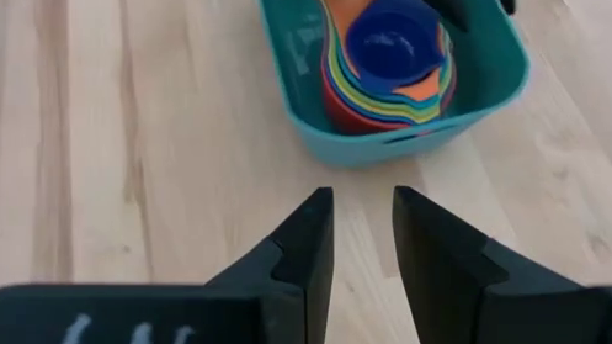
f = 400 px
the measuring cups seen at (x=389, y=46) horizontal side vs hand	Right.
the measuring cups seen at (x=389, y=46) approach depth from the jaw tips	0.144 meters.
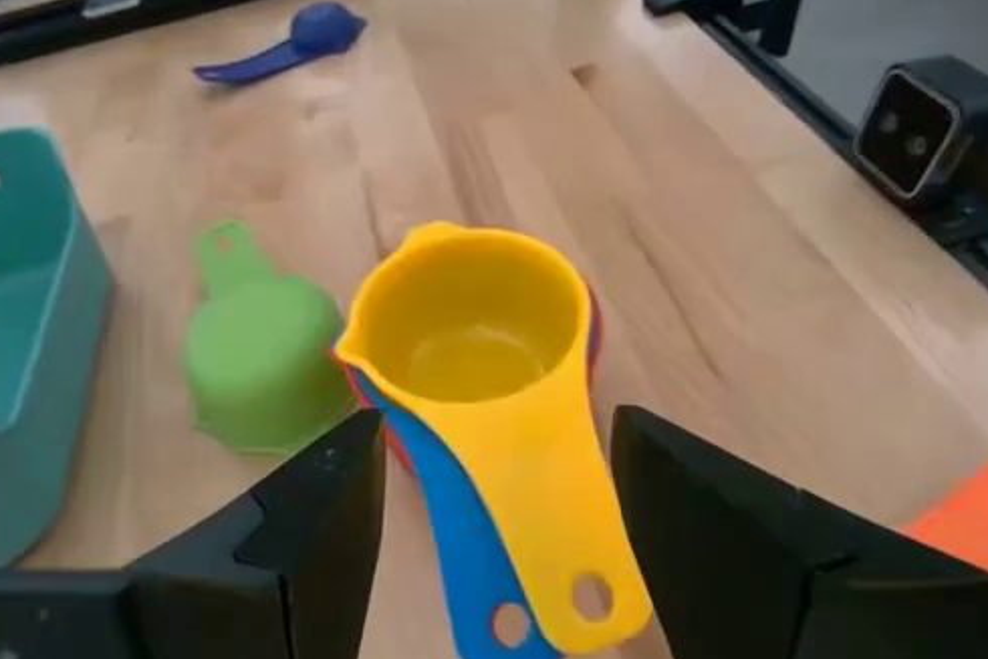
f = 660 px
the dark blue scoop seen at (x=323, y=31) horizontal side vs hand	Left.
the dark blue cup seen at (x=458, y=565) approach depth from the jaw tips	0.040 meters.
